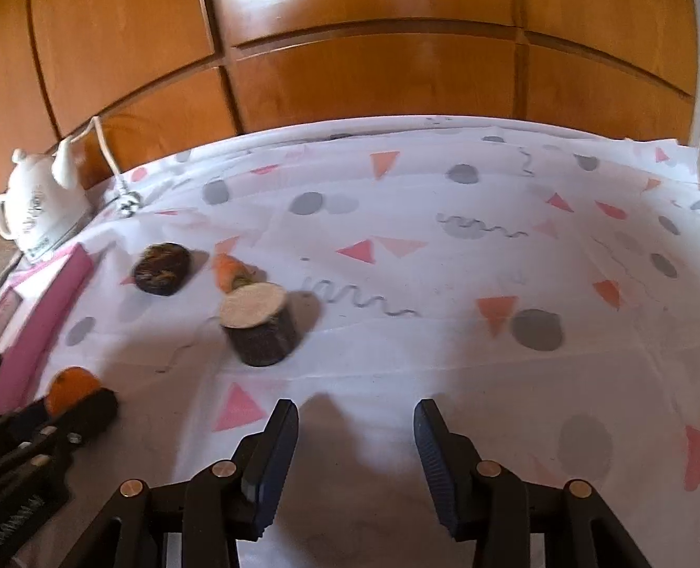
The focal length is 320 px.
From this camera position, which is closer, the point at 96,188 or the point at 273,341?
the point at 273,341

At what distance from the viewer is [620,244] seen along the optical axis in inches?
7.50

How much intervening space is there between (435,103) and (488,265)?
0.293 metres

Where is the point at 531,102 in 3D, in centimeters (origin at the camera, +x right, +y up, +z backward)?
(24.4, 25.8, -34.1)

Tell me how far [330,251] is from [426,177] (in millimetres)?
124

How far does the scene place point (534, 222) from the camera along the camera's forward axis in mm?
218

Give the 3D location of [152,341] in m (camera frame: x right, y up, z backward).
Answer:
(-0.122, -0.032, -0.169)

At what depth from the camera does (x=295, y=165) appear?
0.922ft

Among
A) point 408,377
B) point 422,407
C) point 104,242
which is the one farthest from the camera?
point 104,242

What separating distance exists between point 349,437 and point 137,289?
19.8 centimetres

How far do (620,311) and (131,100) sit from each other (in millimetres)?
631

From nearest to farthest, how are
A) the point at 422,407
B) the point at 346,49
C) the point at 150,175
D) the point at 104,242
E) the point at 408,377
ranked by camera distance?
the point at 422,407 → the point at 408,377 → the point at 104,242 → the point at 346,49 → the point at 150,175

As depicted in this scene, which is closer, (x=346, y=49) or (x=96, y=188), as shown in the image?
(x=346, y=49)

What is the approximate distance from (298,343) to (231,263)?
7.5 centimetres

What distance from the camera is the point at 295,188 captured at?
287 mm

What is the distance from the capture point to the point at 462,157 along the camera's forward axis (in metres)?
0.268

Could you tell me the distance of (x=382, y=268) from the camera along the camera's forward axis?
195mm

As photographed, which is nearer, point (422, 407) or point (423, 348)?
point (422, 407)

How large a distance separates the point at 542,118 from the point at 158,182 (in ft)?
1.827

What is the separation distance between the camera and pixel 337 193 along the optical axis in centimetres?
27.4

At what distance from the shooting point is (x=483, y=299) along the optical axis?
165mm

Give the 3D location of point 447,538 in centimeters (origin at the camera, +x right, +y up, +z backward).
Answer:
(3.3, -8.5, -8.0)

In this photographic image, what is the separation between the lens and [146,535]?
0.044m
